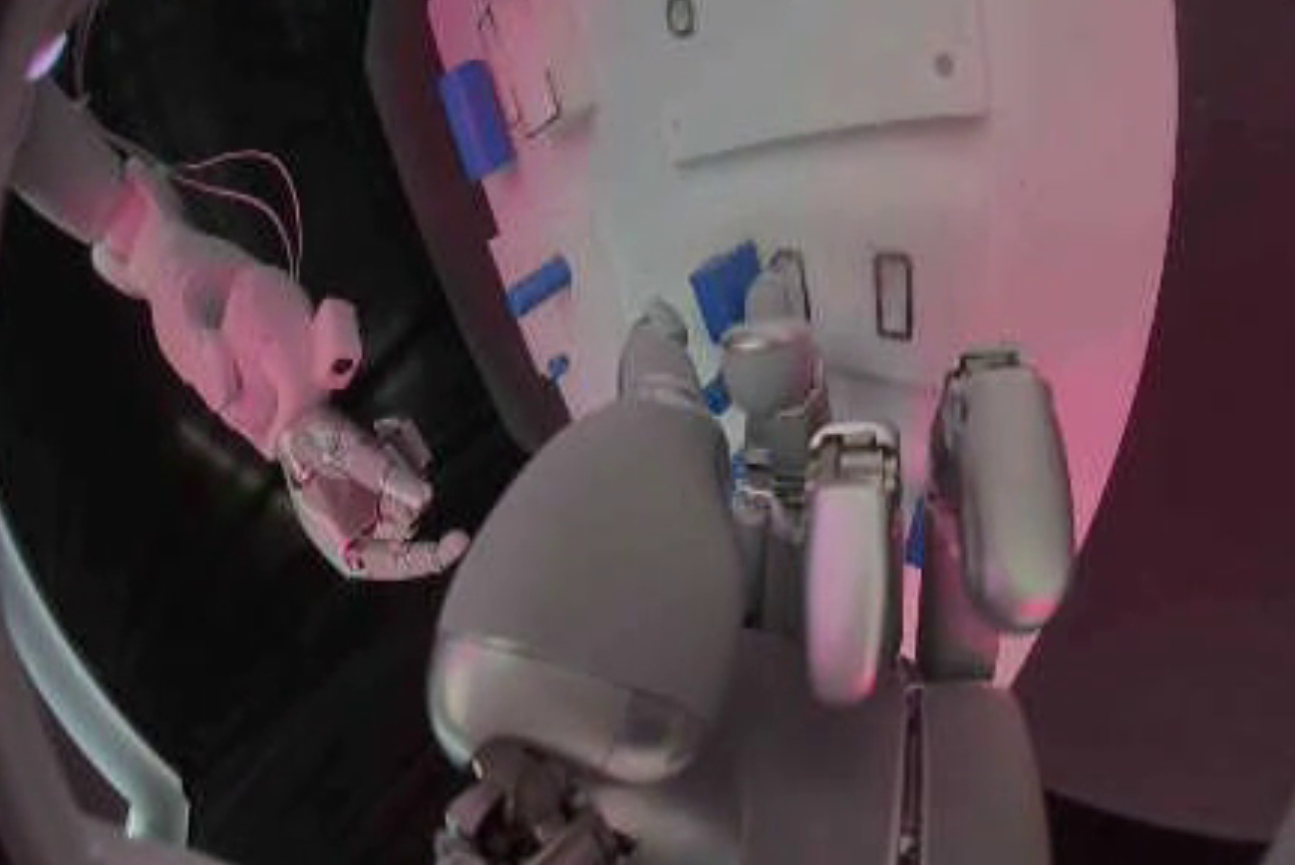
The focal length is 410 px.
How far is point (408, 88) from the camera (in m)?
0.295
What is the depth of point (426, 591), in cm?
86.3
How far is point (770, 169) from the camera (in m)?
0.128
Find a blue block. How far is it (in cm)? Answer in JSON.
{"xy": [468, 91], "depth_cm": 18.9}
